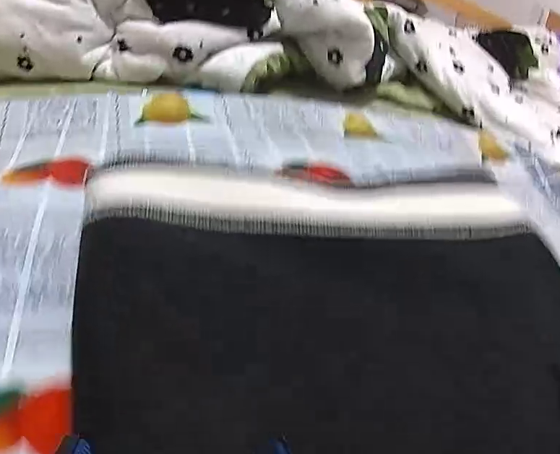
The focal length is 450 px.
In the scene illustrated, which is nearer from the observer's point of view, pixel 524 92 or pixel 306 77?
pixel 306 77

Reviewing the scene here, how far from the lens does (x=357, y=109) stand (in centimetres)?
61.6

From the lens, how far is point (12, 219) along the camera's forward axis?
0.289 meters

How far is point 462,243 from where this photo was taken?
29.8cm

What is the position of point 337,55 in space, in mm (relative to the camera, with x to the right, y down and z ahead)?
(90, -245, 599)

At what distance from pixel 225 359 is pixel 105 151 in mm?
289

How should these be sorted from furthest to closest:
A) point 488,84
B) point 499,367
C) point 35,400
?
point 488,84 > point 499,367 > point 35,400

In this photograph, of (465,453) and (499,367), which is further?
(499,367)

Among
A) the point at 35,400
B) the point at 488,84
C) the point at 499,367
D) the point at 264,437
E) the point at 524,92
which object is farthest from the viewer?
the point at 524,92

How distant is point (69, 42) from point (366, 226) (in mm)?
470

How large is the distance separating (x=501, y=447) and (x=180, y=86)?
55.9 cm

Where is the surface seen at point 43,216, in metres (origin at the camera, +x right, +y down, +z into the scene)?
(-0.173, -0.014, 0.300)

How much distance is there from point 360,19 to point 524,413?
0.527 m

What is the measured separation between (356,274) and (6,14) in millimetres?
561

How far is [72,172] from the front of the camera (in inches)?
14.01

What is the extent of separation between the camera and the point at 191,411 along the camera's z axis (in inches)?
6.04

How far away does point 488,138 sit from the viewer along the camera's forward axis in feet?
2.205

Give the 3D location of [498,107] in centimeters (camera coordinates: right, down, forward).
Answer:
(42.8, -25.1, 77.2)

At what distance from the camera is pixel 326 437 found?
15.9cm

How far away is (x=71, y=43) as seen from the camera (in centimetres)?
51.8

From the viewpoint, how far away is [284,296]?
229 millimetres

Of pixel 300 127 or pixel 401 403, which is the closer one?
pixel 401 403

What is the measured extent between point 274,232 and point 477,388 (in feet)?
0.469
